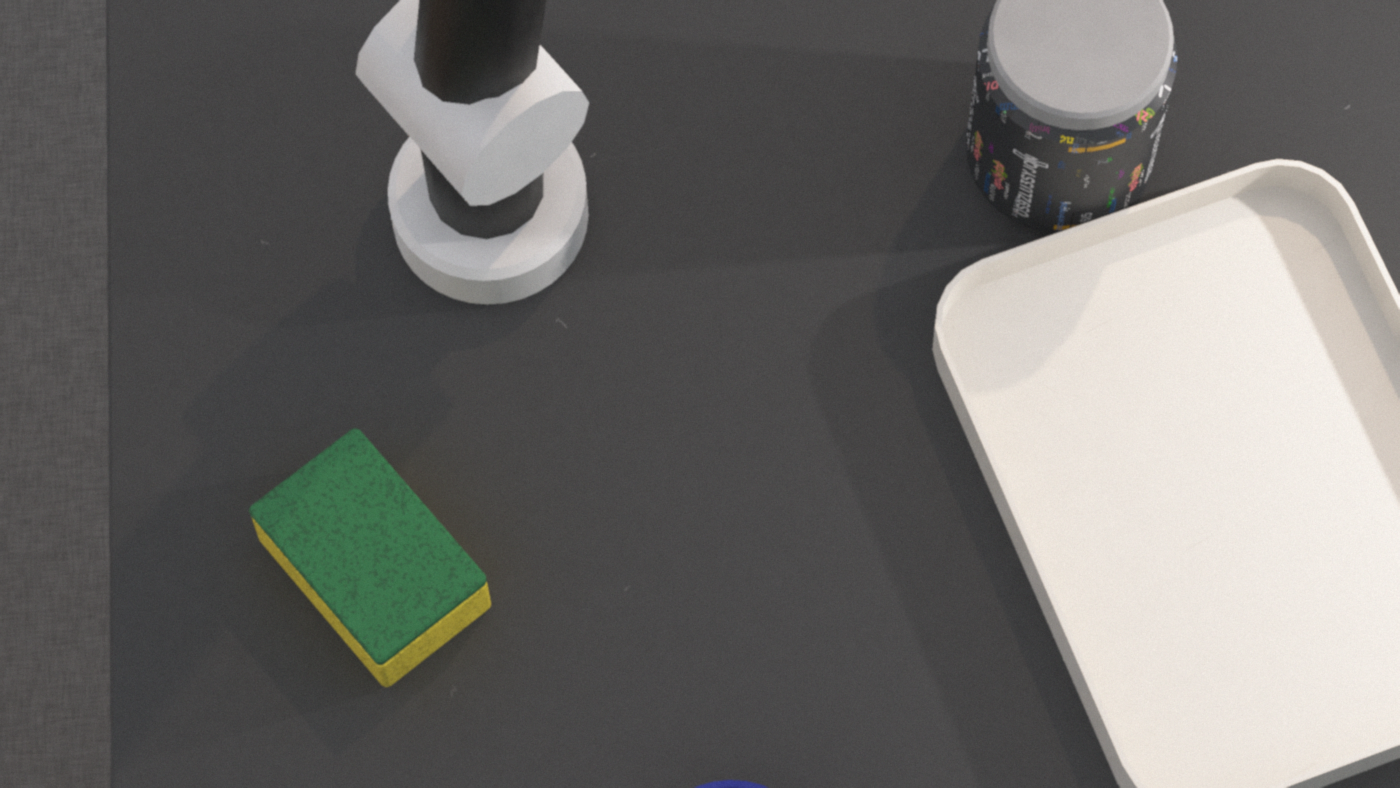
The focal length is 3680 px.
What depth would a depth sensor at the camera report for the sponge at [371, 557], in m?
1.63
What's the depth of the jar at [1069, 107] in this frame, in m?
1.61
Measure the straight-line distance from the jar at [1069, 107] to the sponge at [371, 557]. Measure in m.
0.37
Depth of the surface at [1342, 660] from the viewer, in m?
1.64
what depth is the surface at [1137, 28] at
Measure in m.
1.63
